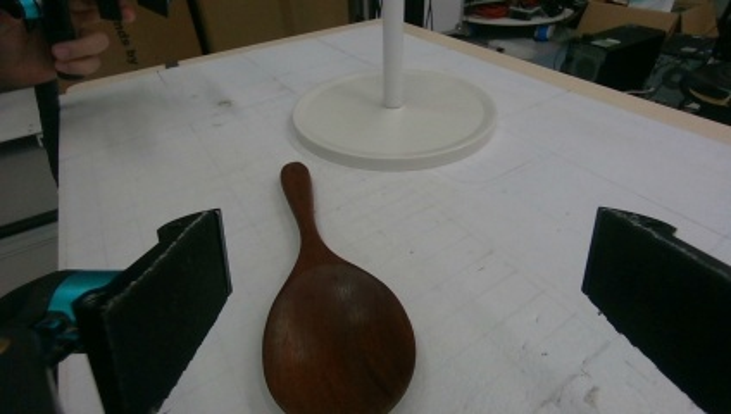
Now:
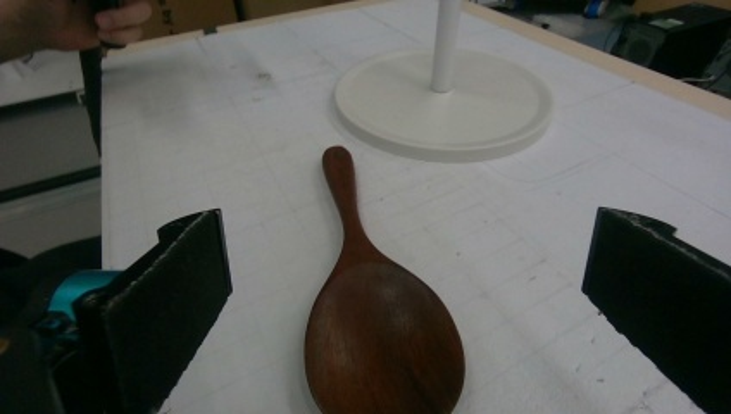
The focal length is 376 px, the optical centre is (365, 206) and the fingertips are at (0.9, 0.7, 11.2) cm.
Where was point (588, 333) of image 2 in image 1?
[533, 313]
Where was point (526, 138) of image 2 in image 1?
[473, 145]
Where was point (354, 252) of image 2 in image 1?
[310, 256]
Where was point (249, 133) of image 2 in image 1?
[209, 156]
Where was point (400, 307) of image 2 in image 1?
[355, 304]
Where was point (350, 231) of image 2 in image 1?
[307, 237]
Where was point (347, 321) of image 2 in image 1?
[304, 321]
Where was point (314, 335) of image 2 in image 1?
[272, 336]
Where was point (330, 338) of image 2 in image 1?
[287, 338]
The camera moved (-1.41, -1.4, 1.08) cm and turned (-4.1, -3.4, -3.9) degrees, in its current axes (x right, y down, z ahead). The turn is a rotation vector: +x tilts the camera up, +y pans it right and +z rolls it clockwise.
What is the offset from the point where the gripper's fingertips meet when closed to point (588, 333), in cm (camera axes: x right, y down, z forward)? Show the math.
Same point in image 1: (533, 313)
Lens distortion: small
Corrected for the turn = (533, 313) rotated by (4.1, 3.4, 3.9) degrees = (550, 299)
Shift in x = 550 − 588 = -38 px
Pixels from centre = 550 − 365 = 185 px
Depth = (focal length × move right − pixels from centre × move ahead) / shift = (376 × (-1.41) − 185 × 1.08) / (-38) = (-530.16 − 199.8) / (-38) = -729.96 / (-38) = 19.2 cm
Right of the camera ≈ 11.5 cm
Down from the camera ≈ 6.6 cm
From the fingertips = (right, down, depth) − fingertips = (11.5, 6.6, 19.2) − (0.9, 0.7, 11.2) = (10.6, 5.9, 8.0) cm
Between the fingers? no
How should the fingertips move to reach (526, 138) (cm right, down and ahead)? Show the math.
Same point in image 1: (473, 145)
Lens distortion: small
Corrected for the turn = (473, 145) rotated by (4.1, 3.4, 3.9) degrees = (504, 124)
Shift in x = 504 − 526 = -22 px
Pixels from centre = 504 − 365 = 139 px
Depth = (focal length × move right − pixels from centre × move ahead) / shift = (376 × (-1.41) − 139 × 1.08) / (-22) = (-530.16 − 150.12) / (-22) = -680.28 / (-22) = 30.9 cm
Right of the camera ≈ 13.4 cm
Down from the camera ≈ -5.6 cm
From the fingertips = (right, down, depth) − fingertips = (13.4, -5.6, 30.9) − (0.9, 0.7, 11.2) = (12.5, -6.3, 19.7) cm
Between the fingers? no
